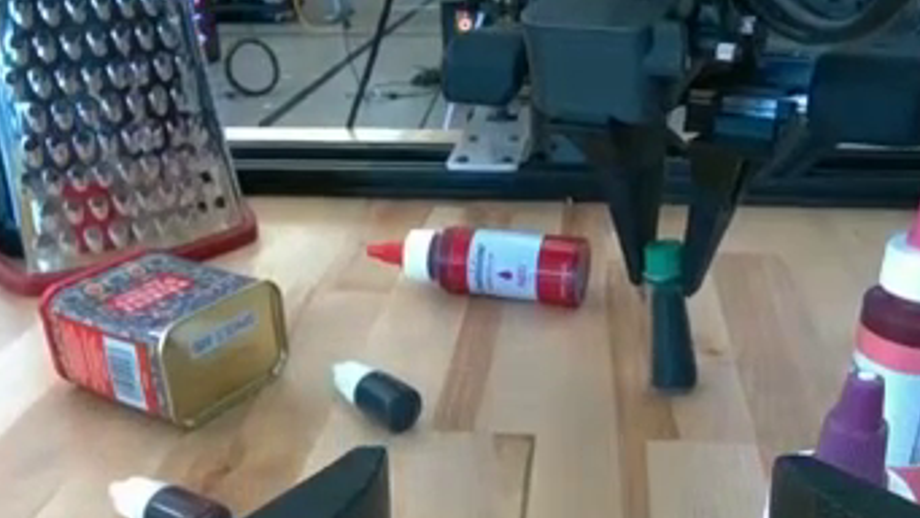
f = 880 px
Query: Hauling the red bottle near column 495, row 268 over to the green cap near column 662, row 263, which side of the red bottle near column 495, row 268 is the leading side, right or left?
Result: right
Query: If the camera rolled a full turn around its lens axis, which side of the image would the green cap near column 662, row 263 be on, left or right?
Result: right
